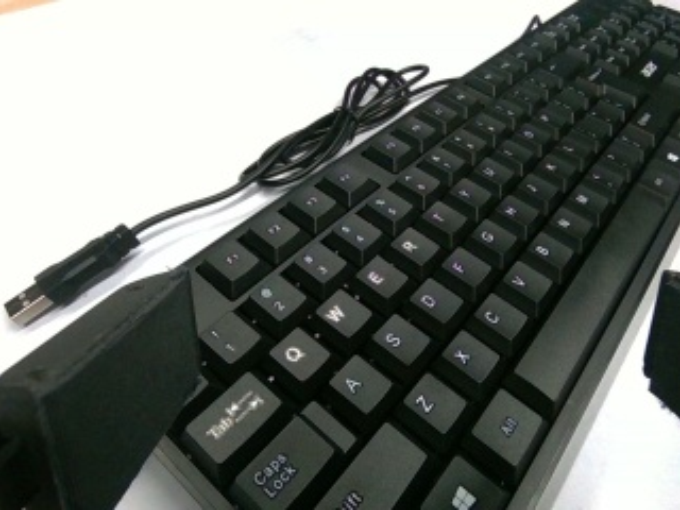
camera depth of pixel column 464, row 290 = 154 millimetres
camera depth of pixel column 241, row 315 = 146 millimetres
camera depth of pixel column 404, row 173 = 188 millimetres
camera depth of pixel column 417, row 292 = 150 millimetres
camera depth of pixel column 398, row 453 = 118 millimetres
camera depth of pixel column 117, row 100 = 256 millimetres
